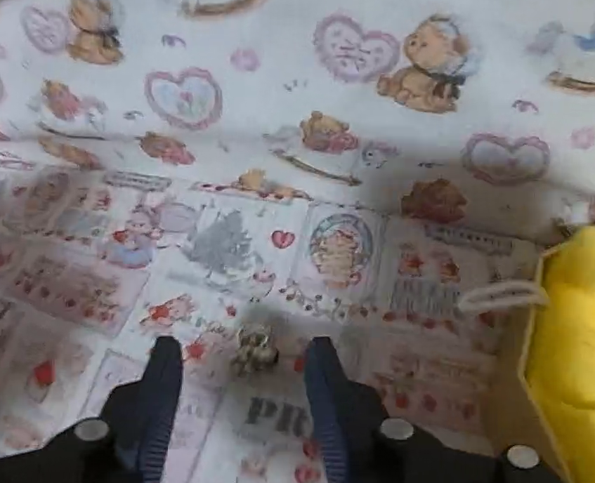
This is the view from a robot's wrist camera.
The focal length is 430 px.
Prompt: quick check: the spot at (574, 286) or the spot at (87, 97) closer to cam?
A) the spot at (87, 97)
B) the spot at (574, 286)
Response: B

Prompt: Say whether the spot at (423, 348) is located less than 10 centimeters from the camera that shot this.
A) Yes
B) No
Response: B

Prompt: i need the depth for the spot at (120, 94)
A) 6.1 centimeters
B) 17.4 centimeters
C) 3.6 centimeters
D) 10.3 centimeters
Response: B

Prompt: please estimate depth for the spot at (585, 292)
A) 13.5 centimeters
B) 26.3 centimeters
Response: A

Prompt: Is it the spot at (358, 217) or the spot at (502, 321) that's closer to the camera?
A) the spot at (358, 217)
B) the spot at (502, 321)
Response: B

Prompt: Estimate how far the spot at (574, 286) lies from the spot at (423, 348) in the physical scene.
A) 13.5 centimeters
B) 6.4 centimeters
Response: B

